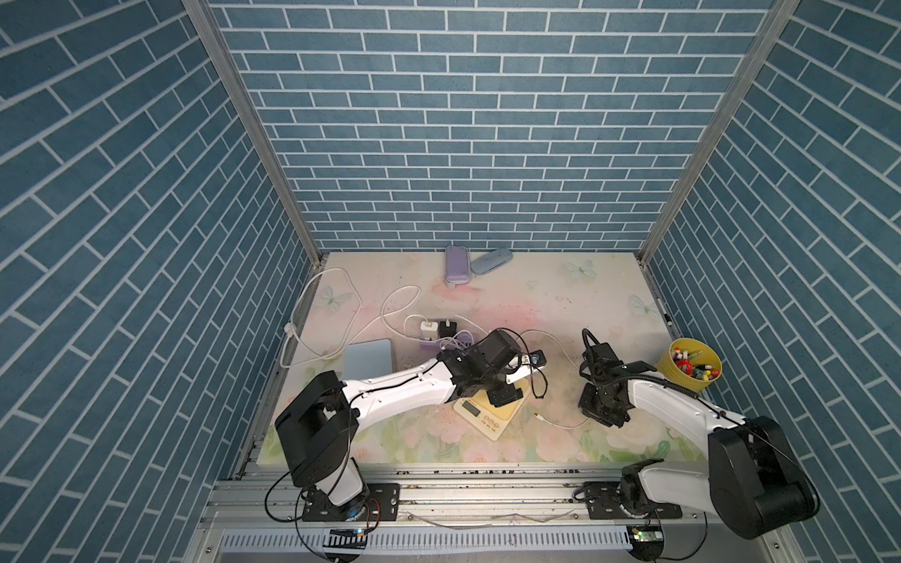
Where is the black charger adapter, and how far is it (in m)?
(445, 331), 0.950 m
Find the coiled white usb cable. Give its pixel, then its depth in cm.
(427, 322), 92.5 cm
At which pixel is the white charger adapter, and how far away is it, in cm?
(430, 329), 93.9 cm
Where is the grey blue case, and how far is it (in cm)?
(496, 258), 119.8 cm
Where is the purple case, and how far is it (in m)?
(457, 265), 1.176 m
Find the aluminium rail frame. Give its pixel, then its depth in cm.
(542, 504), 76.7 cm
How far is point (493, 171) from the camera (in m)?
1.013
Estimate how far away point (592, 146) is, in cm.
96.0
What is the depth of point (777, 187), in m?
0.744
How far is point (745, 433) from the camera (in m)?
0.465
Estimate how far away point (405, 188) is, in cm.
106.3
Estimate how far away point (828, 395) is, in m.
0.636
